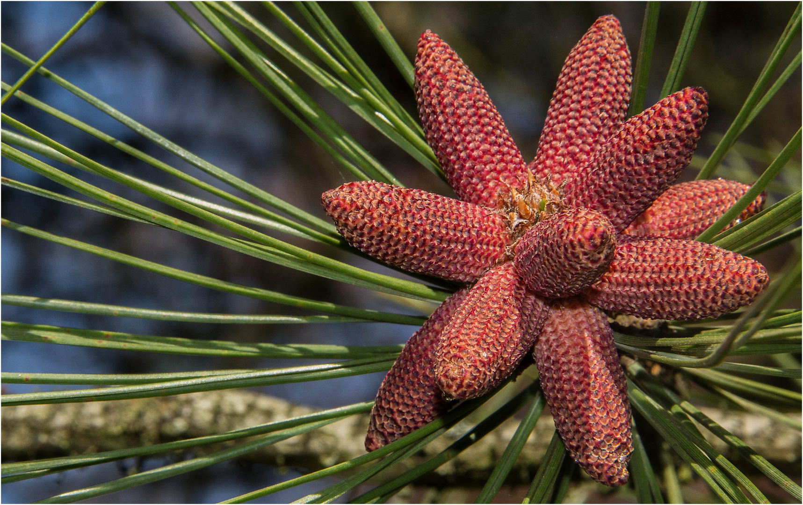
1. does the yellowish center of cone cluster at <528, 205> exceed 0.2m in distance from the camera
no
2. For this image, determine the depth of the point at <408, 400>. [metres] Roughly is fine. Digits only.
0.09
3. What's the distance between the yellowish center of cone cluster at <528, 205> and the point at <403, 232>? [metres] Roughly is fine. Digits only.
0.02
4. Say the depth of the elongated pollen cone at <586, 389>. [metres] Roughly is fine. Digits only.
0.09
